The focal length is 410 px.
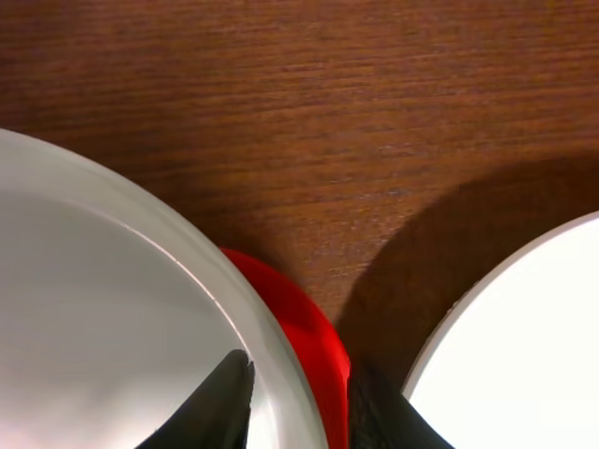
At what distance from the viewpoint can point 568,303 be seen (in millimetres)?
132

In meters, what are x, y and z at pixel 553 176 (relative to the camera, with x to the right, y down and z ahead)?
(0.090, -0.017, 0.143)

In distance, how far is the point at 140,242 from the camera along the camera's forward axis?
109 millimetres

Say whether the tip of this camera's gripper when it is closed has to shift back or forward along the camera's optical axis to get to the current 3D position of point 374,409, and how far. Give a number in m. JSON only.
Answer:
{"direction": "back", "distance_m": 0.029}

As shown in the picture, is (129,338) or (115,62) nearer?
(129,338)

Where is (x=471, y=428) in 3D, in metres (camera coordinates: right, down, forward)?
(0.054, 0.064, 0.128)

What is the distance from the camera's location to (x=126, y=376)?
114 mm

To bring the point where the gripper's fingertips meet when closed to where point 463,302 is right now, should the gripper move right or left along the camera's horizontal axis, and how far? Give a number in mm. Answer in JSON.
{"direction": "right", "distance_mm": 50}

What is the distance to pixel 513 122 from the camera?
14.3 cm

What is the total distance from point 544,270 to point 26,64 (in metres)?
0.18

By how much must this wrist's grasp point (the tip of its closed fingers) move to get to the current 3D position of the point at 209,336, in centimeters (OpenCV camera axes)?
(-2.4, -0.4, 1.6)

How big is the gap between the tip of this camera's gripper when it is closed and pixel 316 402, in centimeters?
2.6

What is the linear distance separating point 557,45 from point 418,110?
0.188 feet

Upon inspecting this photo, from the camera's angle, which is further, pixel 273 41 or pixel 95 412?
pixel 273 41

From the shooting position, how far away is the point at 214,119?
0.13 m

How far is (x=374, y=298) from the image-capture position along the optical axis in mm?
135

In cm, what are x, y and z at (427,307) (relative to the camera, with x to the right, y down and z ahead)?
(4.3, 2.8, 13.7)

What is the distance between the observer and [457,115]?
0.463ft

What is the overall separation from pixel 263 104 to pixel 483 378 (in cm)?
11.4

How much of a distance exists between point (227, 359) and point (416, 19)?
129mm

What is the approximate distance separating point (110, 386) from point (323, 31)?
0.13 m

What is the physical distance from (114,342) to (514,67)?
0.16 meters

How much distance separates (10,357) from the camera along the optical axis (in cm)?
11.4

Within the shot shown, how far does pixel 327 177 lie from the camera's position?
136 millimetres

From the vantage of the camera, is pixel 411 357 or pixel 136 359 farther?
pixel 411 357
